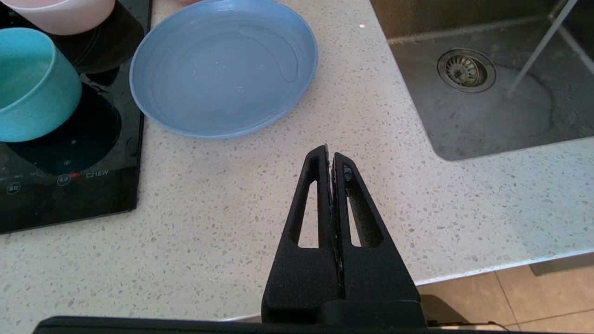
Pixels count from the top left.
**Quick one: depth of the spot at pixel (83,161)?**
It's 306 millimetres away.

**Tell me how far it is between the spot at pixel (110,225) and the spot at pixel (429,213).**
roughly 293 millimetres

**depth of the spot at pixel (315,114)**
Close to 319 millimetres.

**How far into the scene is the spot at pixel (110,225), counting from the camera?**
I'd estimate 279 millimetres.

**Tell me how far into the scene the spot at pixel (65,174) sits, measured from the camera.**
That's 300 millimetres.

**How long would a straight line from the spot at pixel (148,232) to the spot at pixel (83,161) be?**
Best guess: 111 millimetres.

**Is the spot at pixel (148,232) in excess of 520 millimetres from the lens? True or false?**
false

